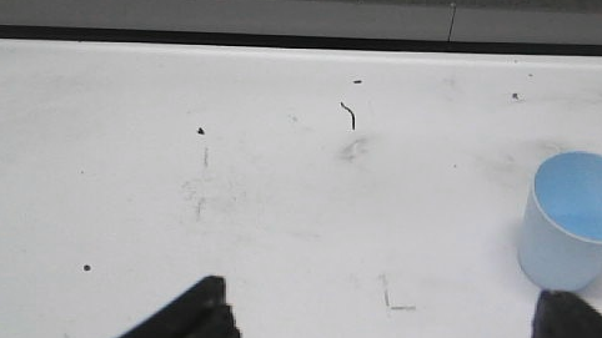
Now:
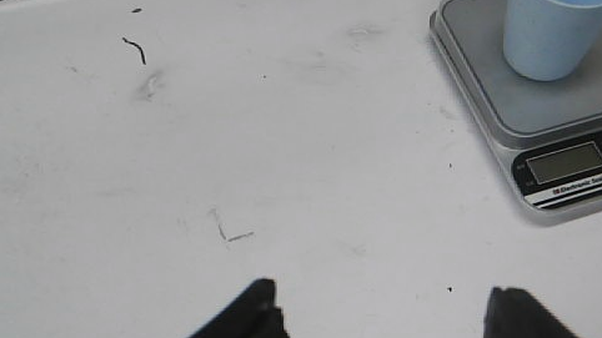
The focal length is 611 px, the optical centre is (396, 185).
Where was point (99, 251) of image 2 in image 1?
[277, 283]
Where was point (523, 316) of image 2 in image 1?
on the gripper
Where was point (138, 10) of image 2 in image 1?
[358, 82]
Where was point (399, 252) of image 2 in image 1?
out of view
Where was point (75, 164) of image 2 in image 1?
[276, 200]
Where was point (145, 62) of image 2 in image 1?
[354, 128]
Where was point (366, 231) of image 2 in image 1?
out of view
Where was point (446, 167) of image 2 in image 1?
out of view
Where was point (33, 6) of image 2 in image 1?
[274, 58]
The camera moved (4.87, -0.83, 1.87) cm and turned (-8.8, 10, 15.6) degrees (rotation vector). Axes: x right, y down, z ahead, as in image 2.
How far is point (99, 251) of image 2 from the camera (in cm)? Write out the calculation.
Match in image 1: (277, 283)
Lens distortion: small
With the camera's turn undone = (277, 283) rotated by (8.8, -10, -15.6) degrees = (185, 235)
Disparity in x = 185 − 99 = 86 px
Pixels from centre = 185 − 396 = -211 px
Depth = (focal length × move right − pixels from centre × move ahead) / disparity = (611 × 4.87 − (-211) × 1.87) / 86 = (2975.57 − (-394.57)) / 86 = 3370.14 / 86 = 39.2 cm
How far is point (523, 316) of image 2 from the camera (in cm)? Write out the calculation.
Match in image 1: it moves with the camera, so can't triangulate
Depth ≈ 10.4 cm
